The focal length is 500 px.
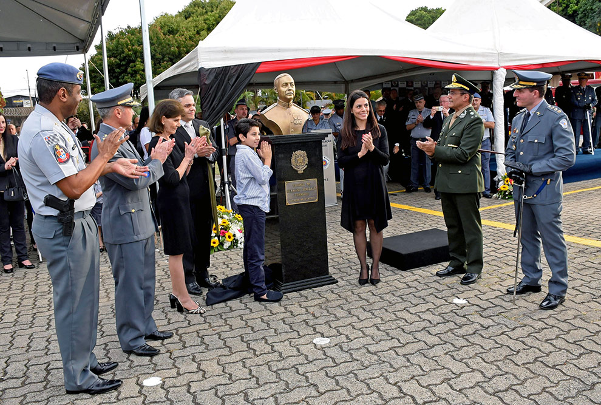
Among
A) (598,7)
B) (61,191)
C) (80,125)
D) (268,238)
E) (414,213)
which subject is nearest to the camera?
(61,191)

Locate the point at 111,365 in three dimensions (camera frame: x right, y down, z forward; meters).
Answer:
(-1.33, 1.15, 3.50)

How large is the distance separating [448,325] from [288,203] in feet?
6.21

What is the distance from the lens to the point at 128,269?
3.62 metres

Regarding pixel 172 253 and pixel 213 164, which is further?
pixel 213 164

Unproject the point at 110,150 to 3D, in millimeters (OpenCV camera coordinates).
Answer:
(-1116, -304, 2930)

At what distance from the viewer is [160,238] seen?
760 cm

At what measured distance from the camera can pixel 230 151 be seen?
848 cm

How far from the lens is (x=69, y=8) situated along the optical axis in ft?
32.4

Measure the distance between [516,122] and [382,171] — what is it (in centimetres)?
130

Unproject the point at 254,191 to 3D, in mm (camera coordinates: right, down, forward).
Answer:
(-425, -101, 4621)

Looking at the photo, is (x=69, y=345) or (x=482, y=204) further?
(x=482, y=204)

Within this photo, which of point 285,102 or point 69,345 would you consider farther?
point 285,102

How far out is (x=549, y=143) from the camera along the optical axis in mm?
4223

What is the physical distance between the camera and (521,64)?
963cm

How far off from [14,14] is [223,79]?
6.10 m

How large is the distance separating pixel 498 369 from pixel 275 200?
2624 mm

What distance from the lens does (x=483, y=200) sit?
948 centimetres

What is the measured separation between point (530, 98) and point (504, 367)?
2.35m

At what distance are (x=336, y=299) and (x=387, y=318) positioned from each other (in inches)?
26.1

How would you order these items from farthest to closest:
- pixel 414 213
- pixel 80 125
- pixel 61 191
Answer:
pixel 80 125
pixel 414 213
pixel 61 191

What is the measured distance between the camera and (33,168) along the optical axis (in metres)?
2.93

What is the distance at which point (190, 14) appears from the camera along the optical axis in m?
45.8
